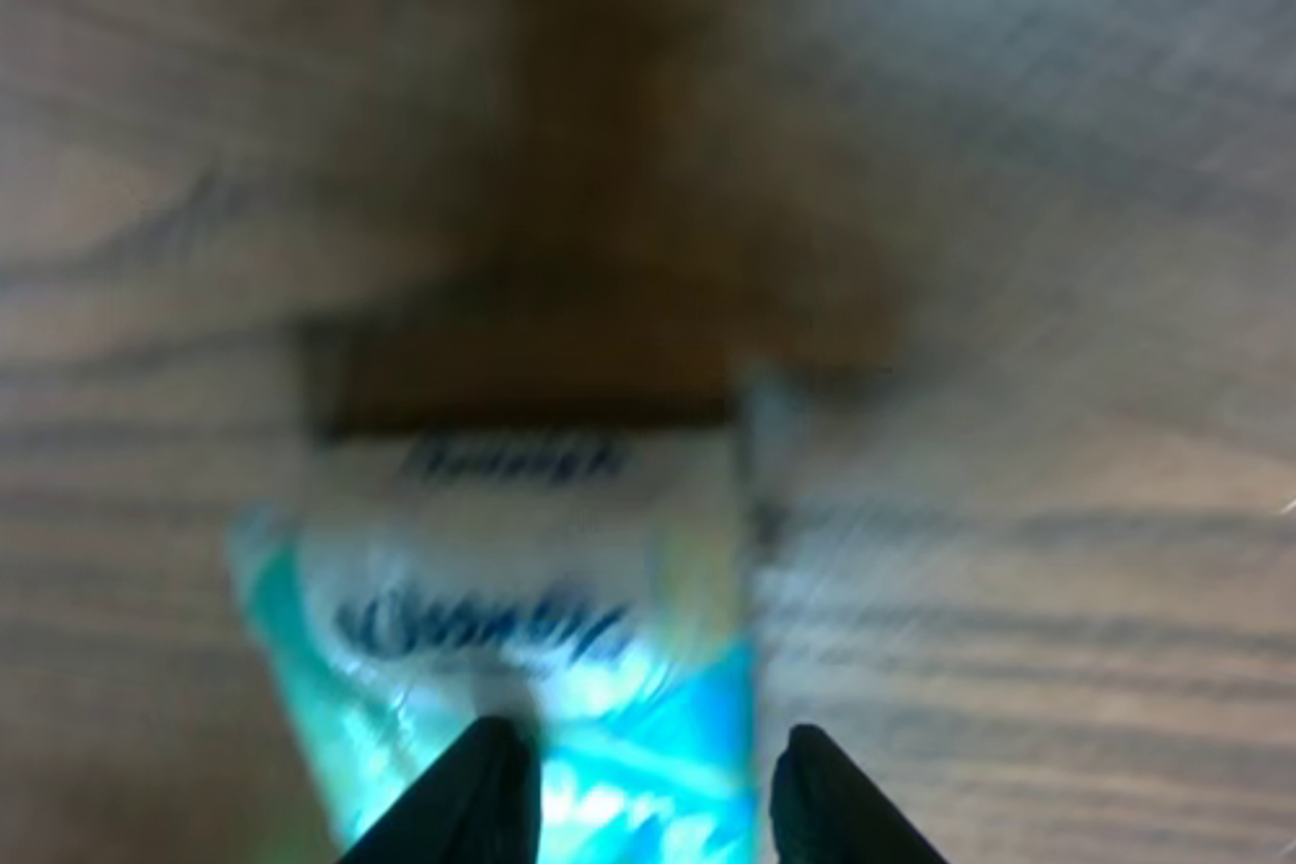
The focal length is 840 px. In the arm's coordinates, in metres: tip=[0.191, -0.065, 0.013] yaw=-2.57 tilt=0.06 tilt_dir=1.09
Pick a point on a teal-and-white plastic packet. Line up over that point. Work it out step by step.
Teal-and-white plastic packet: at (492, 572)
Going straight down, the gripper lands at: (638, 765)
Error right in the image ~ -0.015 m
Error up in the image ~ 0.024 m
Image right, in the arm's axes = (cos(yaw), sin(yaw)) = (cos(-2.57), sin(-2.57)) = (-0.841, -0.541)
Image up, in the arm's axes = (-sin(yaw), cos(yaw)) = (0.541, -0.841)
Move = error right * image right + error up * image up = -0.015 * (-0.841, -0.541) + 0.024 * (0.541, -0.841) = (0.026, -0.012) m
Target = tip + move = (0.191, -0.065) + (0.026, -0.012) = (0.217, -0.077) m
Length of the move = sqrt(0.026**2 + (-0.012)**2) = 0.029 m
Lined up to begin with (within 0.02 m)? 0.029 >= 0.02, so no
